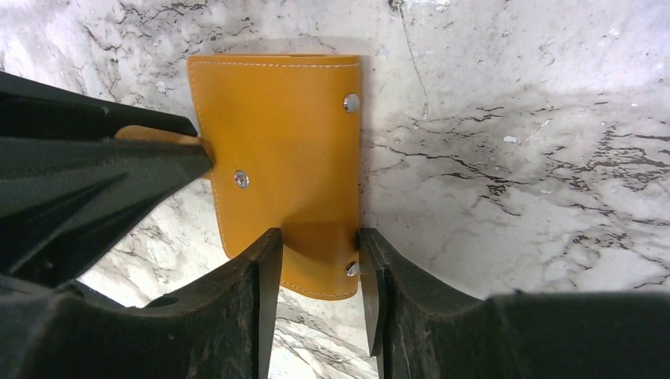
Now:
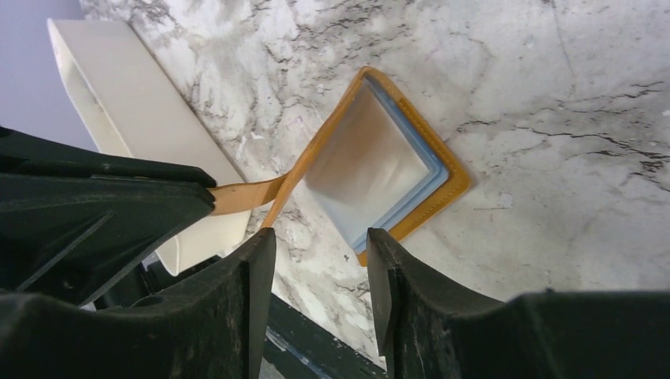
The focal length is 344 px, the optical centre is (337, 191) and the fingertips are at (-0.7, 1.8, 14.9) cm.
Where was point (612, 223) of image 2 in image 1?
[466, 243]
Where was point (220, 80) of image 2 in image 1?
[31, 65]
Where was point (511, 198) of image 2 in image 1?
[375, 218]
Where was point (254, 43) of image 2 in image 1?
[68, 20]
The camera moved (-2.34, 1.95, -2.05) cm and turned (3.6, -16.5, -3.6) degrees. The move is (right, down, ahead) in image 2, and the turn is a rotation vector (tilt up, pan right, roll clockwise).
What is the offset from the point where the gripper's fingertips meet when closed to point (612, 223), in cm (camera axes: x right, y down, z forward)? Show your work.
Match in image 1: (466, 243)
Lens distortion: small
With the camera's turn undone = (466, 243) rotated by (-3.6, 16.5, 3.6) degrees = (594, 290)
Parallax in y = 290 - 223 = 67 px
Pixels from centre = 290 - 191 = 99 px
Depth = (focal length · move down - pixels from centre · move ahead) / parallax = (344 · 1.95 - 99 · (-2.05)) / 67 = (670.8 - (-202.95)) / 67 = 873.75 / 67 = 13.0 cm
Right of the camera ≈ 10.6 cm
Down from the camera ≈ 1.2 cm
Offset = (right, down, depth) - fingertips = (10.6, 1.2, 13.0) - (-0.7, 1.8, 14.9) = (11.3, -0.6, -1.9) cm
Is that point where the fingertips would close? no
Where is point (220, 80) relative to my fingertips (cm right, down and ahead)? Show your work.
Match in image 1: (31, 65)
Lens distortion: small
With the camera's turn undone = (31, 65) rotated by (-3.6, 16.5, 3.6) degrees = (185, 96)
Parallax in x = 185 - 220 = -35 px
Pixels from centre = 185 - 337 = -152 px
Depth = (focal length · move right - pixels from centre · move ahead) / parallax = (344 · (-2.34) - (-152) · (-2.05)) / (-35) = (-804.96 - 311.6) / (-35) = -1116.56 / (-35) = 31.9 cm
Right of the camera = (x - centre x) · depth / focal length = (220 - 337) · 31.9 / 344 = -10.8 cm
Down from the camera = (y - centre y) · depth / focal length = (80 - 191) · 31.9 / 344 = -10.3 cm
Offset = (right, down, depth) - fingertips = (-10.8, -10.3, 31.9) - (-0.7, 1.8, 14.9) = (-10.1, -12.1, 17.0) cm
Is that point where the fingertips would close? no
